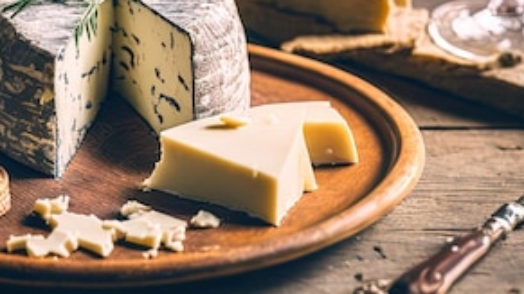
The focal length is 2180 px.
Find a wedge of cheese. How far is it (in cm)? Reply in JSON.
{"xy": [252, 157], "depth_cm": 87.1}
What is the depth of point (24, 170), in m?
0.914
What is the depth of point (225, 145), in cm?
88.0
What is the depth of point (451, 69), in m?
0.998
